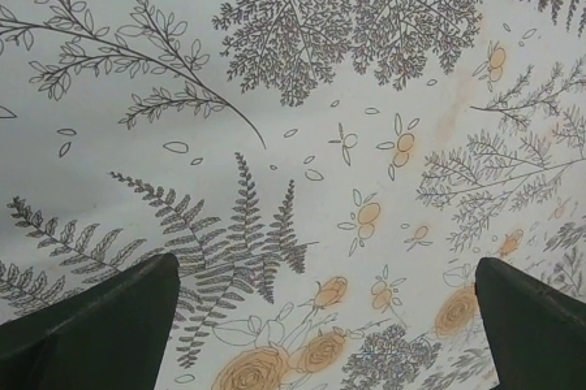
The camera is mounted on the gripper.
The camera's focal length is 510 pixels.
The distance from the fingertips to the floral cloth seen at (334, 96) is three inches.
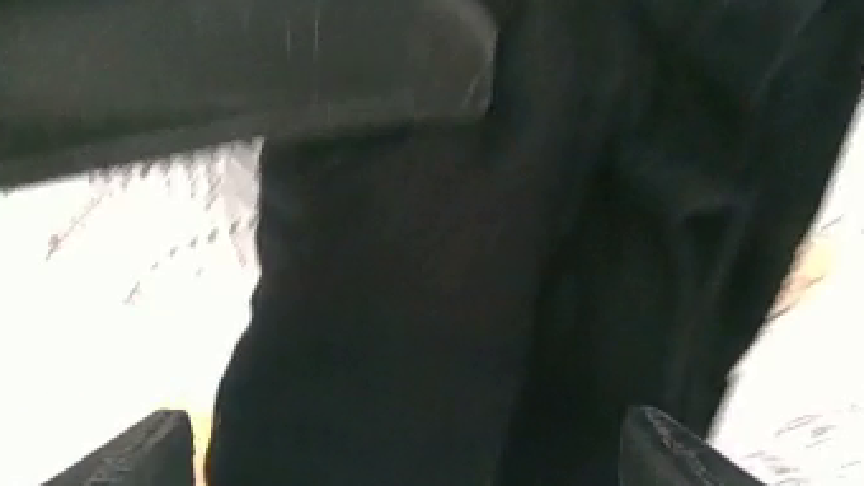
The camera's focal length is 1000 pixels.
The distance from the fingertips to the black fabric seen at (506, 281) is one inch.
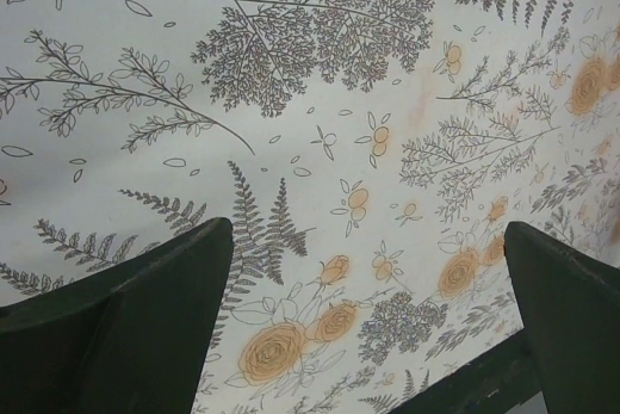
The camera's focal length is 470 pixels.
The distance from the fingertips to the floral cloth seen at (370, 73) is four inches.
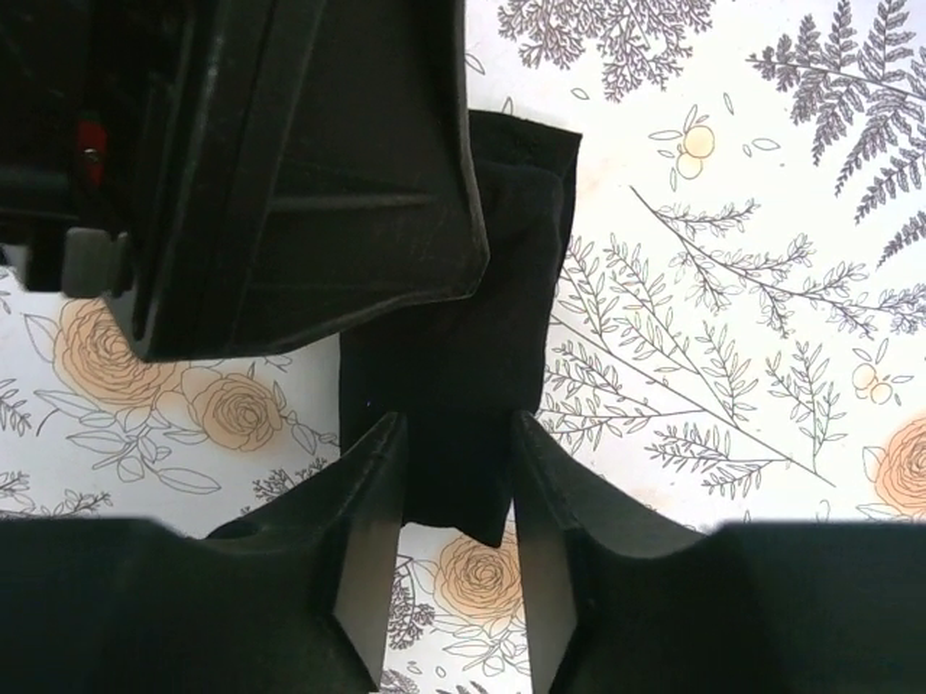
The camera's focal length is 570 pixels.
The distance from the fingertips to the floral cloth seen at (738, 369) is four inches.
